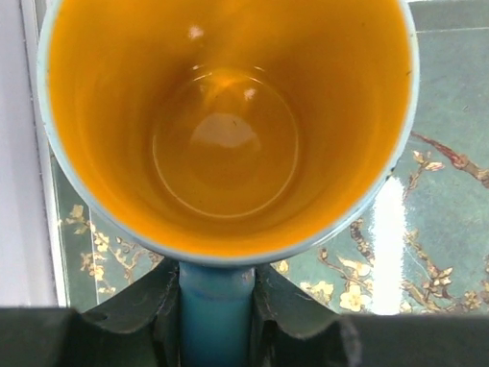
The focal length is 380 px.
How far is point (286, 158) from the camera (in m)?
0.138
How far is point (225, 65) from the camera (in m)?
0.132
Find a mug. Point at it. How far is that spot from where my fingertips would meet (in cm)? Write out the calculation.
Where the fingertips would meet: at (216, 250), depth ≈ 14.9 cm
Mug: at (227, 107), depth ≈ 13.8 cm
Ahead = object depth − fingertip depth = 13.8 − 14.9 = -1.1 cm
Right of the fingertips ≈ 0.4 cm
Down from the fingertips ≈ -5.4 cm
Total distance = √(ahead² + right² + down²) = √((-1.1)² + 0.4² + (-5.4)²) = 5.5 cm
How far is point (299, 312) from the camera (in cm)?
7.7
